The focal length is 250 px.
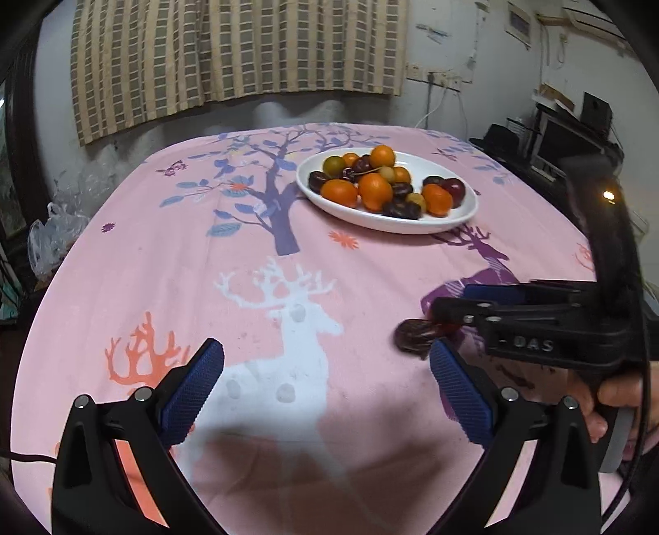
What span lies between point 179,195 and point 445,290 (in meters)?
0.38

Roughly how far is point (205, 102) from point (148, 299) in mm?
890

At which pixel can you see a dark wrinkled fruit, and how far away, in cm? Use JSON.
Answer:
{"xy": [414, 336], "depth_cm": 15.8}

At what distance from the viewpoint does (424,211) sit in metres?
0.29

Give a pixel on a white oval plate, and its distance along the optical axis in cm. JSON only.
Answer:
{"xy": [461, 220], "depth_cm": 24.5}

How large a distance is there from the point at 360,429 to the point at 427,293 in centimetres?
13.2

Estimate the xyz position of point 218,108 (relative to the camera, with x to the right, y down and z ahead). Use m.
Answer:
(-0.437, -0.660, 0.814)

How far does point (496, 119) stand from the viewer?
1034mm

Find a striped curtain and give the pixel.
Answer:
[231, 54]

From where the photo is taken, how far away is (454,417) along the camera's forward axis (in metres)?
0.14

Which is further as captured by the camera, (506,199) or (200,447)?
(506,199)

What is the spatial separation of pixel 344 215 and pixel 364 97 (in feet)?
3.23

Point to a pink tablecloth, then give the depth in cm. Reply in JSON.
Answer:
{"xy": [164, 255], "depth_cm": 23.6}

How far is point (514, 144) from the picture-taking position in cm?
88.9

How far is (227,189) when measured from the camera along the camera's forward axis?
347 mm

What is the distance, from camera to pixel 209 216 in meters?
0.29

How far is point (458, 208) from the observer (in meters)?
0.32

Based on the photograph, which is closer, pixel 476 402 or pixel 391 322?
pixel 476 402

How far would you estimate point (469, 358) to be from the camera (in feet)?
0.55

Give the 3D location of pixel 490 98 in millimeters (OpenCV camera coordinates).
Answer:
(924, -971, 950)

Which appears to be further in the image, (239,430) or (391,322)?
(391,322)
